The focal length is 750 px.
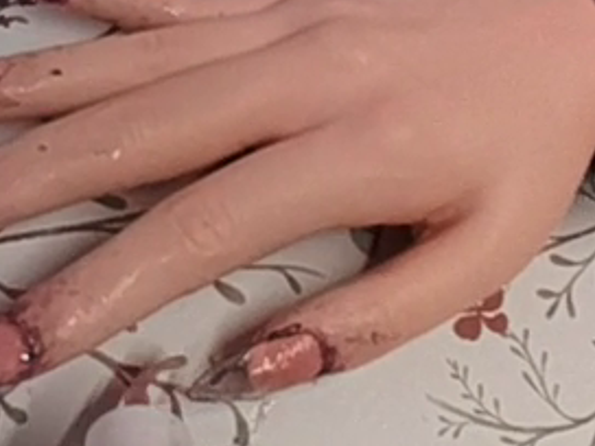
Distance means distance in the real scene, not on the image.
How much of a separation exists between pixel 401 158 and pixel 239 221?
0.036m

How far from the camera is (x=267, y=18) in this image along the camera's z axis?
0.155m

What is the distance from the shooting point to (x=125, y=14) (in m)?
0.155

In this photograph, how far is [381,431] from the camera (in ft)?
0.486

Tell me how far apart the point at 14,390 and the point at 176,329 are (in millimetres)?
33

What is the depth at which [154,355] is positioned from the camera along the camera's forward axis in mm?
135

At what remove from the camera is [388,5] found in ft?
0.530

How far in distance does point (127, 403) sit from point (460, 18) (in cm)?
11.1

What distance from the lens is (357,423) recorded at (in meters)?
0.147

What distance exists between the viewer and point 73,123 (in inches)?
5.04

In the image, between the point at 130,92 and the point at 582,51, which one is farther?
the point at 582,51

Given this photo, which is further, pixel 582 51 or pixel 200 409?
pixel 582 51

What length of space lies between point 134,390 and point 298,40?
0.075 meters

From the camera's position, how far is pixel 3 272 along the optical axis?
0.129 meters

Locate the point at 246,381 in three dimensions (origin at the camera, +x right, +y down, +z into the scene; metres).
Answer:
(-0.009, 0.029, 0.137)

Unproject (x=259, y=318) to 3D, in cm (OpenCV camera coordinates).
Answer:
(-0.7, 1.9, 14.8)

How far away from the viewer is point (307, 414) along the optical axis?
143 mm

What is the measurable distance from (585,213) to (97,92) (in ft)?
0.461

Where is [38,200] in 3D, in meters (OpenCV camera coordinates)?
(-0.045, -0.004, 0.124)

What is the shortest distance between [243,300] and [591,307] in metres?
0.098
